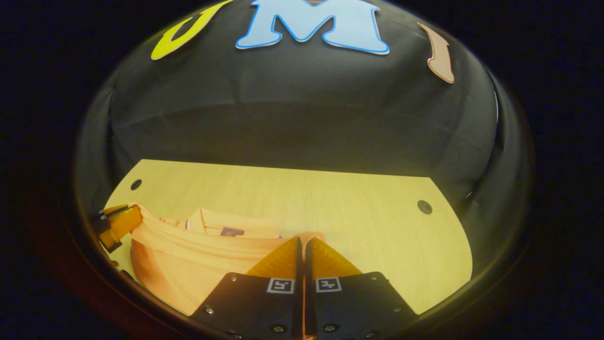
<question>Identify whichever of pixel 239,226 and pixel 343,281 lies farther from the camera.
A: pixel 239,226
B: pixel 343,281</question>
<answer>A: pixel 239,226</answer>
<question>Is pixel 259,218 at a shallower depth than pixel 208,132?
A: No
B: Yes</question>
<answer>B: Yes</answer>
<question>Tell me the distance from the viewpoint to pixel 413,197.
A: 17.2 cm
B: 5.0 cm
C: 9.3 cm
D: 31.9 cm</question>
<answer>D: 31.9 cm</answer>
<question>Pixel 208,132 to pixel 413,197, how far?
A: 98.9 cm
B: 58.1 cm</question>
<answer>B: 58.1 cm</answer>
<question>Where along the depth axis is pixel 341,265, counting from the camera?
A: 8.7 cm
B: 15.4 cm</question>
<answer>A: 8.7 cm</answer>
<question>Guess how far pixel 329,265 is from the lens.
A: 8.9 cm
B: 19.1 cm</question>
<answer>A: 8.9 cm</answer>
